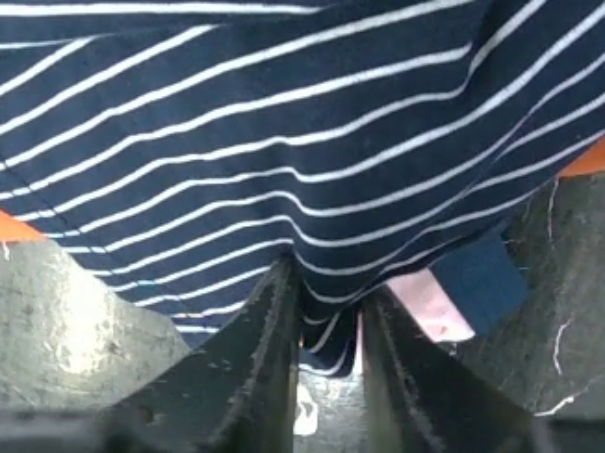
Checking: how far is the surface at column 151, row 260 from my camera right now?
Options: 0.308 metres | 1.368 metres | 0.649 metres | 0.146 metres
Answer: 0.146 metres
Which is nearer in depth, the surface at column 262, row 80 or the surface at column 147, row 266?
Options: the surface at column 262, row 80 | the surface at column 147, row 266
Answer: the surface at column 262, row 80
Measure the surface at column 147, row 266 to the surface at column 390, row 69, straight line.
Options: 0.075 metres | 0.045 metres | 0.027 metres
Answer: 0.075 metres
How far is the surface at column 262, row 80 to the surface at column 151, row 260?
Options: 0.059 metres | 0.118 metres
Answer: 0.059 metres
